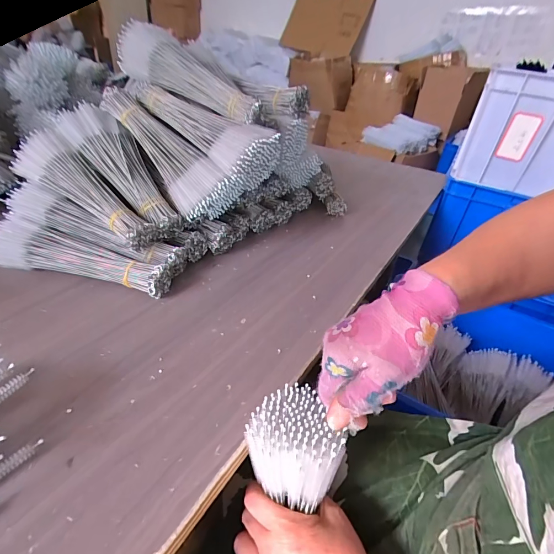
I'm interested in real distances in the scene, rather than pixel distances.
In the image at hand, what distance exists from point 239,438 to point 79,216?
37.0 cm

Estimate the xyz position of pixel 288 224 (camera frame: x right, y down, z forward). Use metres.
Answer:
(0.023, -0.101, 0.657)

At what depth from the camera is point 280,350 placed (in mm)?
389

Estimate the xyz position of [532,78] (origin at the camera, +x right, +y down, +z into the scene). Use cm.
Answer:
(48.9, -38.1, 65.2)

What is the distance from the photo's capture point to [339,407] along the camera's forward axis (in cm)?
25.8

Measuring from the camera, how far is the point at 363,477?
14.23 inches

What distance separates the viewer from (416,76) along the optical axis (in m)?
2.213

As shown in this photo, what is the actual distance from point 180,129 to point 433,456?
1.800ft

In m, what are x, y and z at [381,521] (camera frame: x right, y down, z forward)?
(0.104, 0.242, 0.337)

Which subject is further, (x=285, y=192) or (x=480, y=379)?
(x=480, y=379)

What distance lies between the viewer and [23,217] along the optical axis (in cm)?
47.0

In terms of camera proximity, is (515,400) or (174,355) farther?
(515,400)

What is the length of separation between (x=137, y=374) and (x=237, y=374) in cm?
10.2

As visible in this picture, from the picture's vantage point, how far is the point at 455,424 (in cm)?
39.4

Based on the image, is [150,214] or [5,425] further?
[150,214]

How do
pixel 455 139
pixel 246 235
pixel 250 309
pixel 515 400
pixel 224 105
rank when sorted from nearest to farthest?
pixel 250 309 < pixel 224 105 < pixel 246 235 < pixel 515 400 < pixel 455 139

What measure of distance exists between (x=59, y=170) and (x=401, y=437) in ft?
1.863

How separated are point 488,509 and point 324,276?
1.108 feet

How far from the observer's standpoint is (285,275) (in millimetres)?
515

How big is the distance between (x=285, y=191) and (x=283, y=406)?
449 mm

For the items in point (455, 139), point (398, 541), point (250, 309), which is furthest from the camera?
point (455, 139)

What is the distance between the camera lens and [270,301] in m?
0.469

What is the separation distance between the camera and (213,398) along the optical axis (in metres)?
0.333
